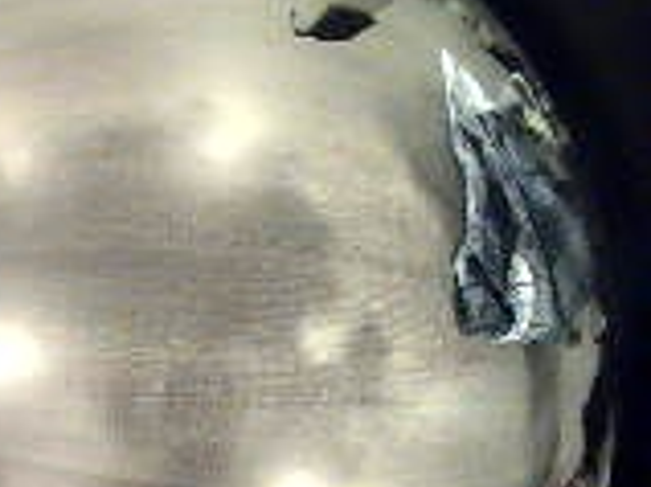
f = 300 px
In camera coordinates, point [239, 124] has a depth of 21.1 cm.
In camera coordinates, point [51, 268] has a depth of 12.8 cm.
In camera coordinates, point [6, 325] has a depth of 10.3 cm.
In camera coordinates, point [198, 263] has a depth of 16.8 cm.
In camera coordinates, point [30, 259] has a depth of 12.3 cm.
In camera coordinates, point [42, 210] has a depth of 13.6 cm.
